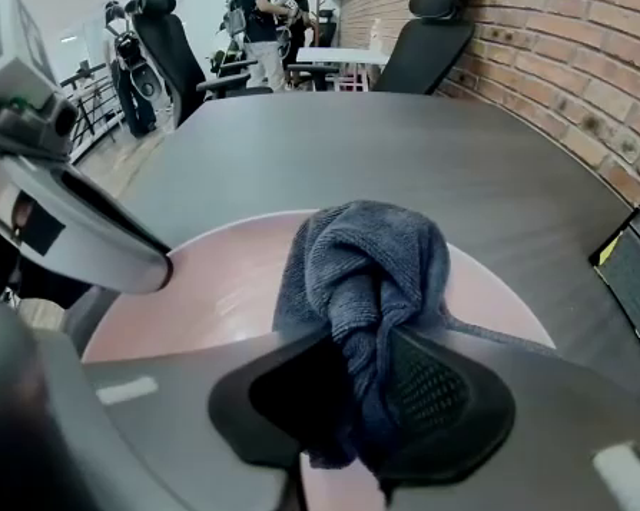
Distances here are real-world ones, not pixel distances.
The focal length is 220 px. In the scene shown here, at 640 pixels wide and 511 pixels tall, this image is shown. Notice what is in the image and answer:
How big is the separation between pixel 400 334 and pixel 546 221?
0.235 metres

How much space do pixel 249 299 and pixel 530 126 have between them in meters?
0.700

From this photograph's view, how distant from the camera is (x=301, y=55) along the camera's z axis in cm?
95.3

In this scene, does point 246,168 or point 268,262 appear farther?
point 246,168

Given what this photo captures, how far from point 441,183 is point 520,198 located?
107 millimetres

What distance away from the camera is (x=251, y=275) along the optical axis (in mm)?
130

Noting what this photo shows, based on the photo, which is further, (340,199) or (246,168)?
(246,168)

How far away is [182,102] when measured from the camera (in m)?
0.830

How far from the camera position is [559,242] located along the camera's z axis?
0.140 m

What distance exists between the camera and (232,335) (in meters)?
0.125

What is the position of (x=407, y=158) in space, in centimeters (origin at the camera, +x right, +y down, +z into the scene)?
(10.7, -12.0, 23.4)

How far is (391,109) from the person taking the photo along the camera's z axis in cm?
34.0

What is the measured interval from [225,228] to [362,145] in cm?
21.1

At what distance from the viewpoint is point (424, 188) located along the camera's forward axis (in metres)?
0.199

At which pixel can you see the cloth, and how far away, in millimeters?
(365, 251), 96 millimeters

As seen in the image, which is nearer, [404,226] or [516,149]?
[404,226]

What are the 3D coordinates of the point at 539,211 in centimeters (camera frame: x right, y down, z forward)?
(25.1, -4.0, 16.7)

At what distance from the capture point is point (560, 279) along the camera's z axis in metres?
0.121
